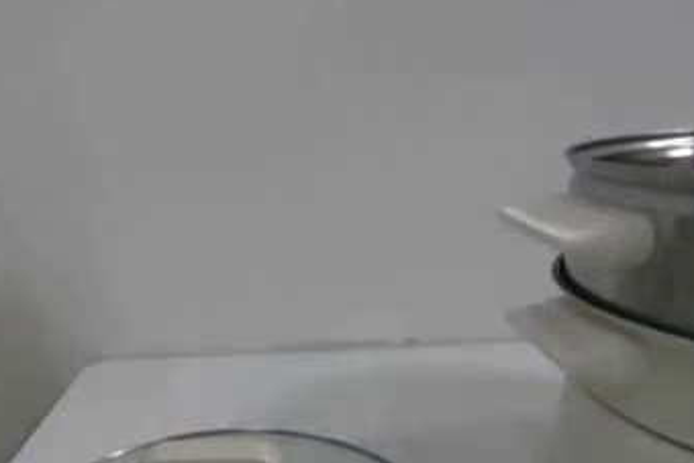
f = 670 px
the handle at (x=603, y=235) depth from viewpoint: 31cm.
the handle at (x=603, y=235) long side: 8cm.
